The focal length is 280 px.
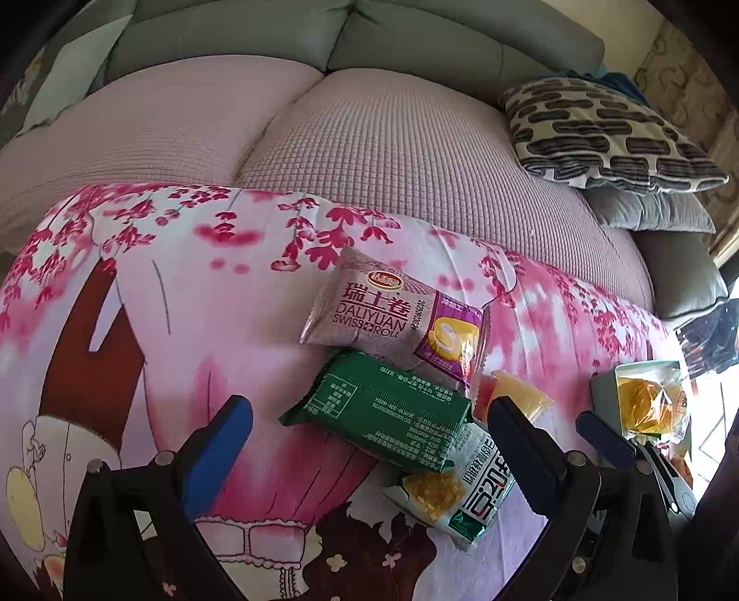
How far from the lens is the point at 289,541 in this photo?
0.104 meters

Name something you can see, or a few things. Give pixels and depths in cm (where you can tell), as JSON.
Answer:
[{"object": "green packet", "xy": [379, 411], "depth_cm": 11.9}, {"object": "purple Swiss roll packet", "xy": [393, 315], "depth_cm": 13.7}, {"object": "pink floral blanket", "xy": [221, 323], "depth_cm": 14.1}, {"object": "pink-covered sofa", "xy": [393, 138], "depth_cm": 27.5}, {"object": "yellow jelly cup", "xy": [517, 397]}, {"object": "white-green packet", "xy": [457, 490], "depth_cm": 11.5}]

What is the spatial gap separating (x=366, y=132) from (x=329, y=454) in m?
0.313

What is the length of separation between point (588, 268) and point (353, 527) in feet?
1.213

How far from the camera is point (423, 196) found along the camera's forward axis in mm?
246

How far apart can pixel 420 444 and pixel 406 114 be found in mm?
396

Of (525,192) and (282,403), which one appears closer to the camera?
(282,403)

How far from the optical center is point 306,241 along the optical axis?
182 millimetres

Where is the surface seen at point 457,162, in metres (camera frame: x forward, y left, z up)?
(0.276, -0.102, 0.176)

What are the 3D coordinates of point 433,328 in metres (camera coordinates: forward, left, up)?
(0.137, -0.032, -0.005)

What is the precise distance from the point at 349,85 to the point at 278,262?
43.6cm

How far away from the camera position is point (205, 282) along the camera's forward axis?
0.487ft

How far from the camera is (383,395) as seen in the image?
12.4 centimetres

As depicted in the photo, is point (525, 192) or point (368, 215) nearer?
point (368, 215)

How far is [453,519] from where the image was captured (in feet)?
0.352

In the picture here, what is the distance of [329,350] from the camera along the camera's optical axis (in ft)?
0.500

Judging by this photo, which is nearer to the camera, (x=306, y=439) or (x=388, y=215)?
(x=306, y=439)

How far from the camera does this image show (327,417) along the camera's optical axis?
117mm
